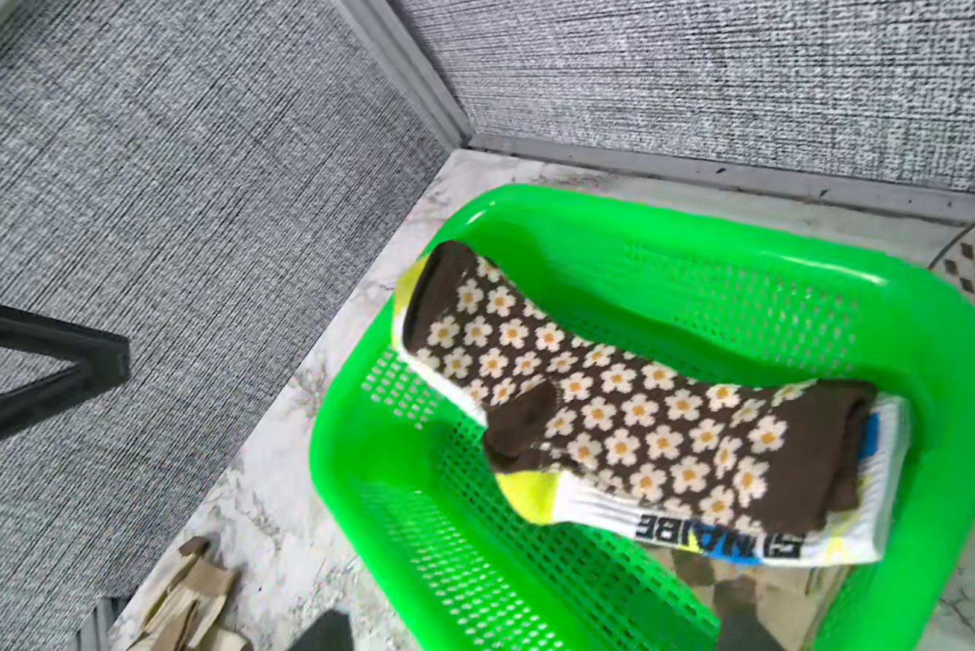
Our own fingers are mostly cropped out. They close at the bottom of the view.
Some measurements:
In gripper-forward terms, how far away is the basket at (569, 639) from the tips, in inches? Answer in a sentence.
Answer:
The forward offset of the basket at (569, 639) from the gripper's fingertips along the approach axis is 5.3 in.
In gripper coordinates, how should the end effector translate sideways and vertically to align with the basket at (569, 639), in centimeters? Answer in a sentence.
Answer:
The alignment correction needed for the basket at (569, 639) in gripper coordinates is 2.0 cm to the right and 18.6 cm down.
